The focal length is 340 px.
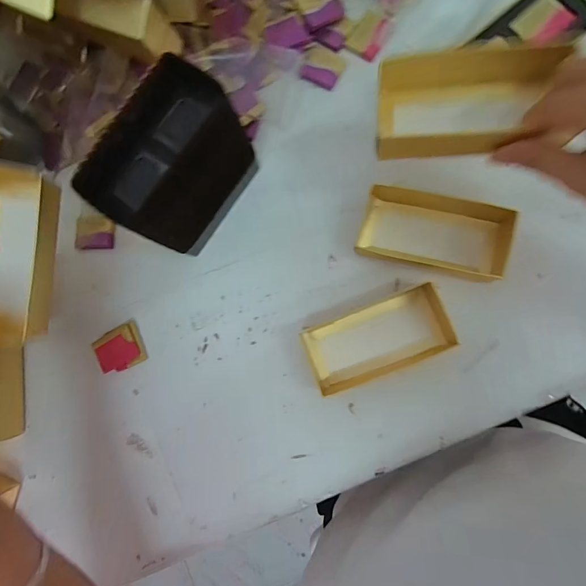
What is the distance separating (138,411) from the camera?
1.071 feet

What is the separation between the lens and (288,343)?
310 mm

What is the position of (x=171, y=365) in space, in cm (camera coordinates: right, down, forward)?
(-11.5, 6.8, 32.6)

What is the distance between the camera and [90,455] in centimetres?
33.2

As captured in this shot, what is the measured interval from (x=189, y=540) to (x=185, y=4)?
1.517 ft

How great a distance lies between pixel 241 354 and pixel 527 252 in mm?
261

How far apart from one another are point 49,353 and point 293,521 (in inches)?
11.11

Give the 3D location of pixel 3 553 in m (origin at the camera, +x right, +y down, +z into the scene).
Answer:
(-0.187, 0.168, 0.222)

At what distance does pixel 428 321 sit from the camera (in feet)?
0.974

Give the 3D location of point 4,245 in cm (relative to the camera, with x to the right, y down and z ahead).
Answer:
(-22.5, -3.7, 26.9)

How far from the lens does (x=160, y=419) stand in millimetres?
322

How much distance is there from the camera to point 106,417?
330 mm

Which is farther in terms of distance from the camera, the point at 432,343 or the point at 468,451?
the point at 468,451

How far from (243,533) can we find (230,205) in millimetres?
294

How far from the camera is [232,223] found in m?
0.328

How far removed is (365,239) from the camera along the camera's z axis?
0.304m

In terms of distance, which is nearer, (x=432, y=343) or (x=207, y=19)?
(x=432, y=343)

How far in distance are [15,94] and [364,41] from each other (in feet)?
1.206

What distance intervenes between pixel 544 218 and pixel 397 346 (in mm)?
158

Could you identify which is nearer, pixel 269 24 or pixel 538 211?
pixel 538 211

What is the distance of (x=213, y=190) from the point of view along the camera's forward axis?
0.278 meters
